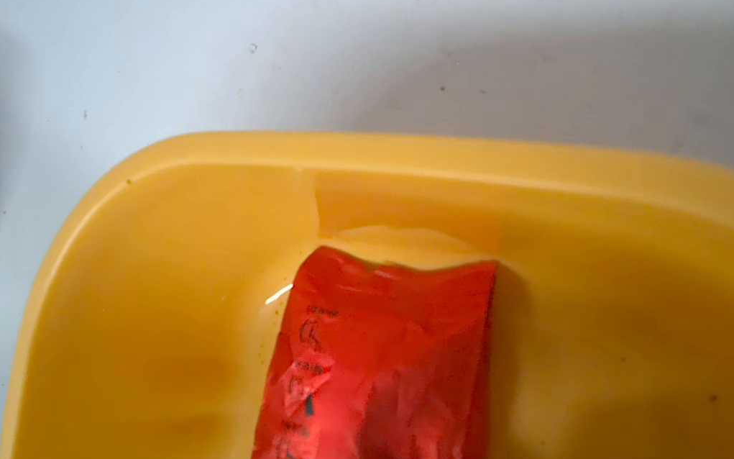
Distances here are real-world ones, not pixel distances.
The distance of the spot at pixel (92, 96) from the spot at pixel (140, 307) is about 0.131 metres.
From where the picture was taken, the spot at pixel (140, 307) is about 0.122 metres away.
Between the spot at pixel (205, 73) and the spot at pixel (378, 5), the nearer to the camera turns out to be the spot at pixel (378, 5).
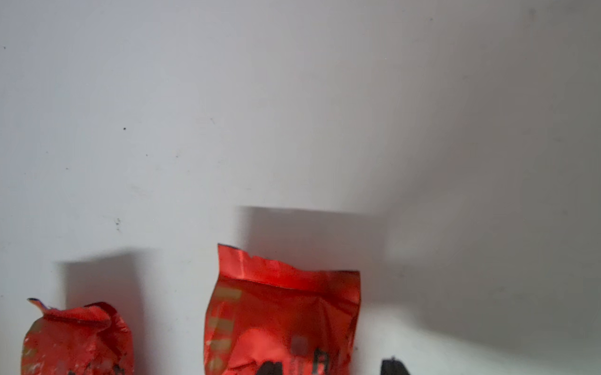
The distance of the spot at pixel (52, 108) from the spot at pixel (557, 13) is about 0.215 metres.
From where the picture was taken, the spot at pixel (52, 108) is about 0.169 metres away.
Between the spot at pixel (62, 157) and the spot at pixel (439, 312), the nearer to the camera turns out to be the spot at pixel (439, 312).
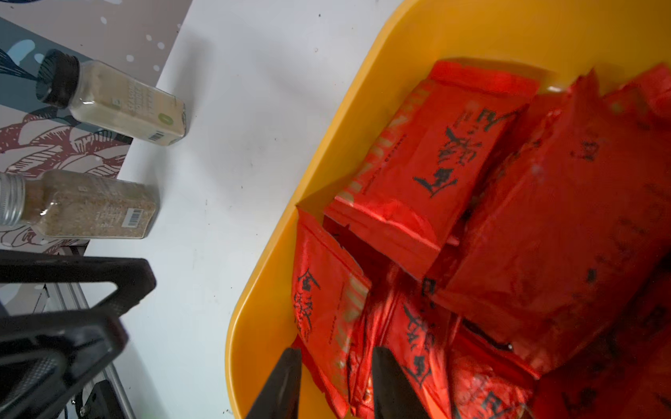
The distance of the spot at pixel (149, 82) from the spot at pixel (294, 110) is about 0.291 metres.
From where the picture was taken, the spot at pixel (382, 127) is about 0.156 metres away.
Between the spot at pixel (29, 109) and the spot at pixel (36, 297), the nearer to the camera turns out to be the spot at pixel (29, 109).
